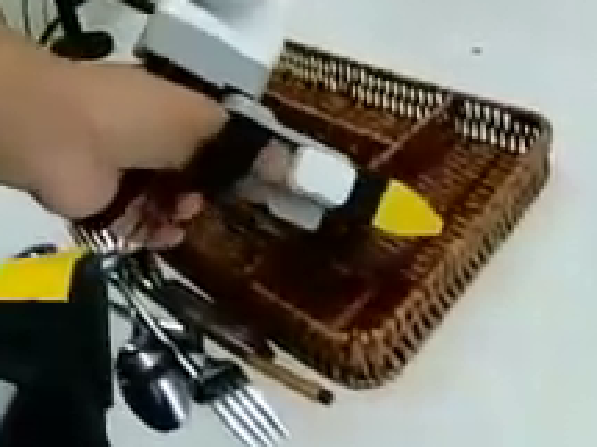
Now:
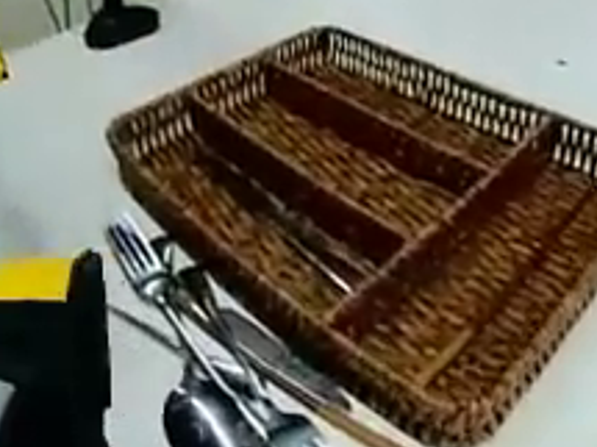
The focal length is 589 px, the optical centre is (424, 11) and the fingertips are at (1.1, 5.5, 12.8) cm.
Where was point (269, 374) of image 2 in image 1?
[205, 329]
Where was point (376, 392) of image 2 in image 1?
[297, 341]
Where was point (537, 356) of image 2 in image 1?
[438, 304]
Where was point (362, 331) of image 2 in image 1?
[285, 289]
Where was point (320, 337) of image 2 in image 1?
[250, 296]
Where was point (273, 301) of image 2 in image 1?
[209, 268]
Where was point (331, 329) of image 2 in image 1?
[260, 288]
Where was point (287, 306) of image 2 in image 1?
[221, 272]
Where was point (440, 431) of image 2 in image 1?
[350, 371]
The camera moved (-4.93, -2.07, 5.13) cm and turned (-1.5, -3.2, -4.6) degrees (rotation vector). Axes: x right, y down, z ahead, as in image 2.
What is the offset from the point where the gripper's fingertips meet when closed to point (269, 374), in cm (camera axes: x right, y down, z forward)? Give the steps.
Match in image 1: (205, 329)
Lens distortion: too large to triangulate
Depth ≈ 27.7 cm
Right of the camera ≈ -8.8 cm
Down from the camera ≈ 20.5 cm
Offset = (right, down, depth) − fingertips = (-8.8, 20.5, 27.7) − (1.1, 5.5, 12.8) = (-9.9, 15.0, 14.9) cm
Between the fingers? no
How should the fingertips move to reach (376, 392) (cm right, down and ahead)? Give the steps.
Match in image 1: (297, 341)
Lens distortion: too large to triangulate
Depth ≈ 25.4 cm
Right of the camera ≈ -2.5 cm
Down from the camera ≈ 19.5 cm
Offset = (right, down, depth) − fingertips = (-2.5, 19.5, 25.4) − (1.1, 5.5, 12.8) = (-3.6, 14.0, 12.6) cm
Between the fingers? no
